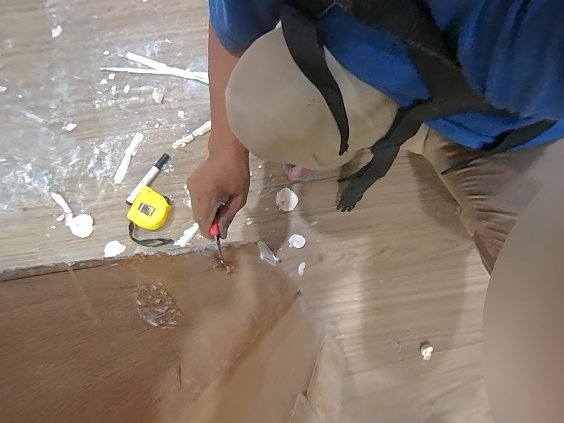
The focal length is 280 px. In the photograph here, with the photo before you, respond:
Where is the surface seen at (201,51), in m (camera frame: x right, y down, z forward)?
(-0.207, -0.411, 0.724)

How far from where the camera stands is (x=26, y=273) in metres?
0.168

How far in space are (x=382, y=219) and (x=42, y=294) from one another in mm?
572

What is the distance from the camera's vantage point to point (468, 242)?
1.912 ft

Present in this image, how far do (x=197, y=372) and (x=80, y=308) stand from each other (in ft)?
0.326

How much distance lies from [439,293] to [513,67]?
504mm

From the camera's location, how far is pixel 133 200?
61.0 centimetres

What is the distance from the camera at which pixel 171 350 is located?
0.215 meters

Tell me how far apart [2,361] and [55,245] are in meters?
0.588

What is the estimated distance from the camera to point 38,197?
2.080 ft

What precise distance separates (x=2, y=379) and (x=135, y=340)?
74mm

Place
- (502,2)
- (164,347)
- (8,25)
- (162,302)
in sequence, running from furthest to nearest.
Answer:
(8,25) → (162,302) → (164,347) → (502,2)

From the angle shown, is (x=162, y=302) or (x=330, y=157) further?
(x=330, y=157)

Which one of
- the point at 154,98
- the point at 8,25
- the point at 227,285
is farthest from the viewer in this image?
the point at 8,25

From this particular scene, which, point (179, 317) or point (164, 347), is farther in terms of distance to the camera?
point (179, 317)

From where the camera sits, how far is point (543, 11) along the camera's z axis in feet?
0.429

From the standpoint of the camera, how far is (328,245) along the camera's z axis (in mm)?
595

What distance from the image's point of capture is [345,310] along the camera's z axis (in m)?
0.563

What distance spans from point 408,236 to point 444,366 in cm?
25.0

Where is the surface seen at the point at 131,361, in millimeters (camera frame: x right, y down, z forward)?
(-98, 98, 184)

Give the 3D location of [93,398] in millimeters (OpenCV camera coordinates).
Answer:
(-103, 102, 153)

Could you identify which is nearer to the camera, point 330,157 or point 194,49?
point 330,157

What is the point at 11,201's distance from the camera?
62.6 cm
